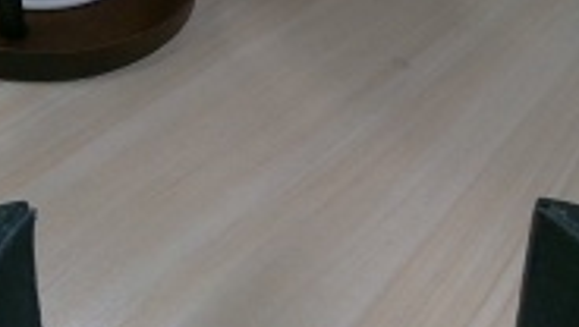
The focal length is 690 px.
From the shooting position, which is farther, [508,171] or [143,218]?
[508,171]

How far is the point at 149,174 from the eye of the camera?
17.7 cm

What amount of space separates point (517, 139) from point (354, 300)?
94 mm

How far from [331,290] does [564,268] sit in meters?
0.086

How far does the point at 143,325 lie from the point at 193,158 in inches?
2.07

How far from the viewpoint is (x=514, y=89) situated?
250mm

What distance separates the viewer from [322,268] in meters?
0.174

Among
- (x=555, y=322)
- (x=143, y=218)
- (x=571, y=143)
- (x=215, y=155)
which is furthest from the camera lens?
(x=571, y=143)

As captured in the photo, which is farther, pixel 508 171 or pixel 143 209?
pixel 508 171

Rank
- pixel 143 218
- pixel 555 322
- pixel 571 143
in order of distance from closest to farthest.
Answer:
pixel 555 322 → pixel 143 218 → pixel 571 143

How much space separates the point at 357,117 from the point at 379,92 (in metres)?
0.017

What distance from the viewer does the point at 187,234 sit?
168 millimetres

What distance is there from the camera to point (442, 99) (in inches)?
9.24

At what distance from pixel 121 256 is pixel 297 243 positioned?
0.046m

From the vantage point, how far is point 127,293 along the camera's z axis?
152mm

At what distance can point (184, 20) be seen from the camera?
0.217 m

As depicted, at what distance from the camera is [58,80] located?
187 millimetres

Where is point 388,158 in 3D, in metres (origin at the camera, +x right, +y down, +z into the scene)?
(0.029, -0.001, 0.208)

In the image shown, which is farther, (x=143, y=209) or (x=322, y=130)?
(x=322, y=130)

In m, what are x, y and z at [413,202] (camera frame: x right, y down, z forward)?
(0.035, 0.011, 0.199)

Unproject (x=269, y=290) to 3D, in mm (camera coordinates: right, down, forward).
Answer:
(-5, 31, 165)

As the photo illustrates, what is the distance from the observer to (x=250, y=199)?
0.595 ft

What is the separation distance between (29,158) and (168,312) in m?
0.055
